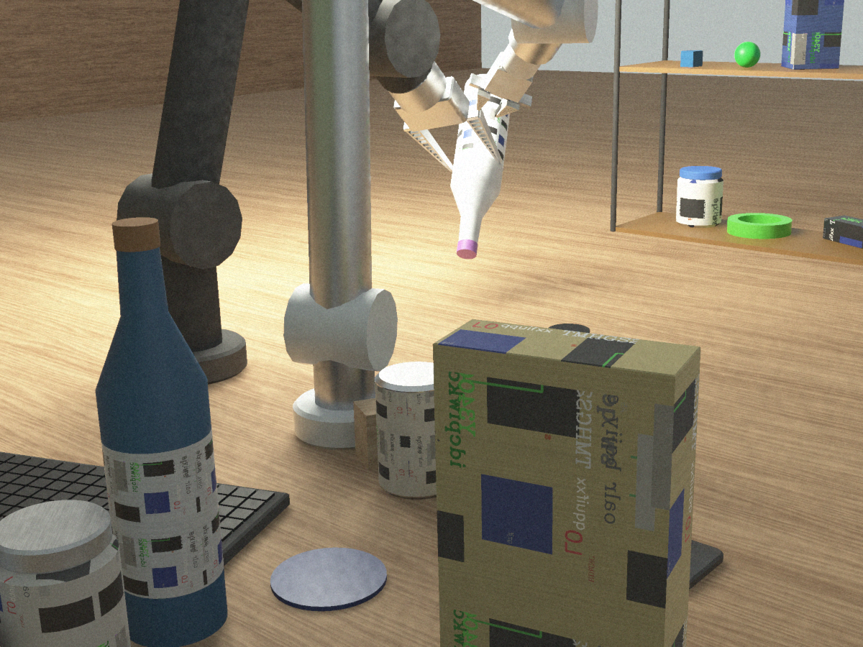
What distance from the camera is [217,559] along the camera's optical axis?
80.2 centimetres

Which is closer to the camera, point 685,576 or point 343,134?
point 685,576

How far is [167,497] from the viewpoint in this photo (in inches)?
29.86

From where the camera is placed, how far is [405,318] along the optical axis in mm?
1564

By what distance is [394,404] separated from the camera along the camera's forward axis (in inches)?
38.72

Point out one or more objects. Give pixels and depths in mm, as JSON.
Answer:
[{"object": "coaster", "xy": [328, 579], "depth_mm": 870}]

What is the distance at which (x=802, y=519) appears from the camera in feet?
3.133

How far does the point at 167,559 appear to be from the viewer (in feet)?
2.529

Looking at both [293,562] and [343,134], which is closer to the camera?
[293,562]

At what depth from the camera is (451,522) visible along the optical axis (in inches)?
29.08

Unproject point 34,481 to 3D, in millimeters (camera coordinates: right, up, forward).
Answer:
(-367, -146, 1027)

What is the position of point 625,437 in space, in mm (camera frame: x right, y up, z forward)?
(116, -68, 663)

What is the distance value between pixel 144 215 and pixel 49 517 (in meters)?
0.669

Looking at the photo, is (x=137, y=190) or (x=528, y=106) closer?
(x=137, y=190)

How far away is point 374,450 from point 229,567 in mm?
217

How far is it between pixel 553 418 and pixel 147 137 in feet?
10.316

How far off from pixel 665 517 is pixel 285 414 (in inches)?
24.86

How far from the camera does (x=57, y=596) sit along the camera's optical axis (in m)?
0.630
